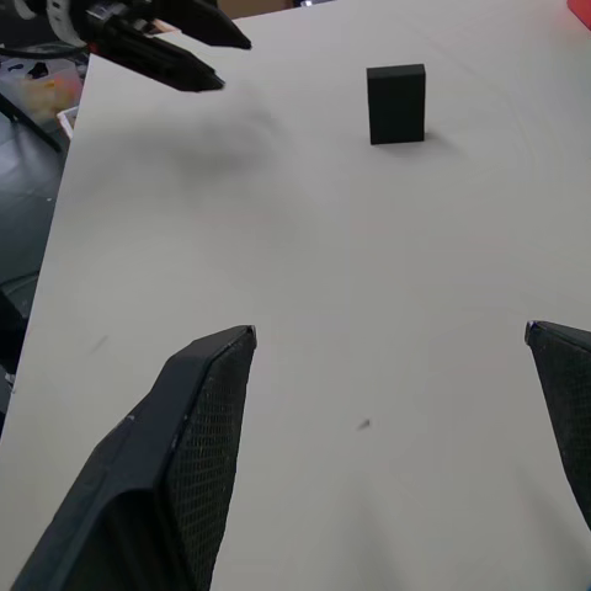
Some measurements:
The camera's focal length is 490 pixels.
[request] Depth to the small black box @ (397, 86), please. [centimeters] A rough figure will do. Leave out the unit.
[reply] 36
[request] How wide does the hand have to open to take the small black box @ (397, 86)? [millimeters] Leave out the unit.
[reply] 42
